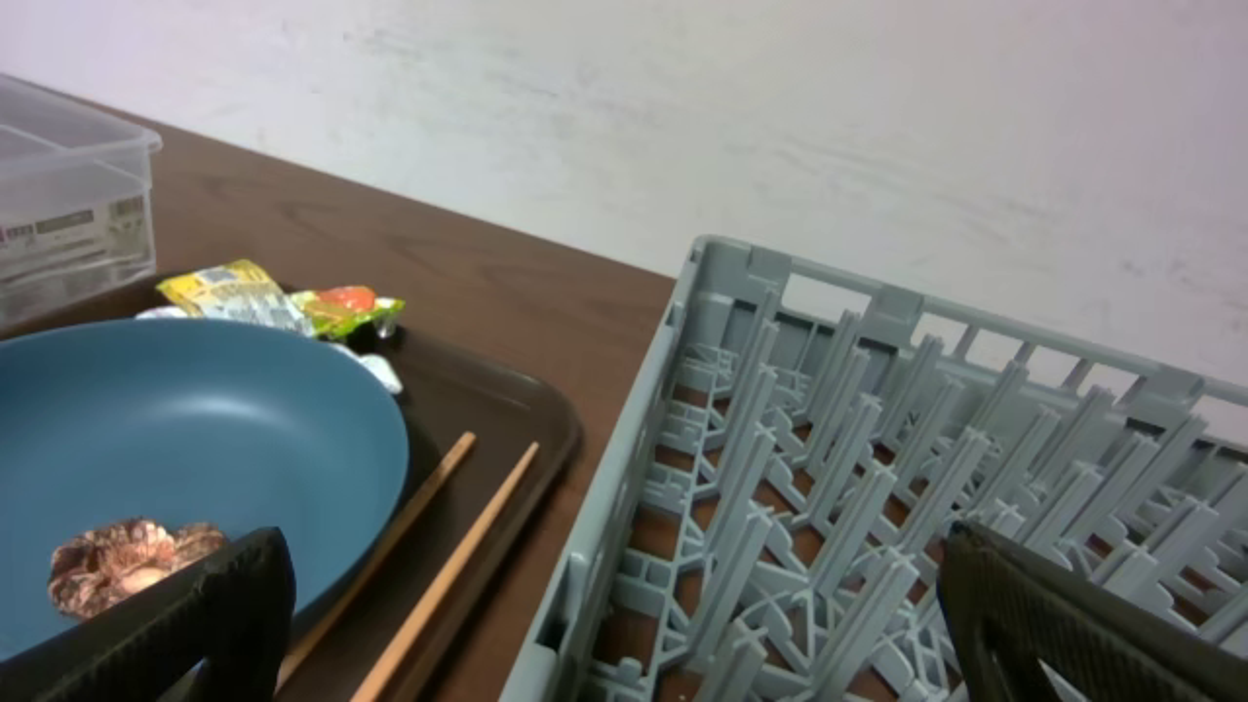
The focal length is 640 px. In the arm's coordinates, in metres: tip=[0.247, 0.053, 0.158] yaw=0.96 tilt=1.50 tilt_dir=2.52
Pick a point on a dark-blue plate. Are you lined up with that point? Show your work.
Dark-blue plate: at (180, 422)
Going straight down, the gripper lands: below the image
Error right in the image ≈ -0.196 m
Error up in the image ≈ 0.188 m
Image right, in the arm's axes = (cos(yaw), sin(yaw)) = (cos(0.96), sin(0.96)) = (0.574, 0.819)
Image up, in the arm's axes = (-sin(yaw), cos(yaw)) = (-0.819, 0.574)
Move = error right · image right + error up · image up = -0.196 · (0.574, 0.819) + 0.188 · (-0.819, 0.574) = (-0.266, -0.053) m
New position = tip + move = (0.247, 0.053) + (-0.266, -0.053) = (-0.019, 0.000) m
Length of the move = √((-0.266)² + (-0.053)²) = 0.271 m
Lined up (within 0.02 m)? 0.271 ≥ 0.02, so no
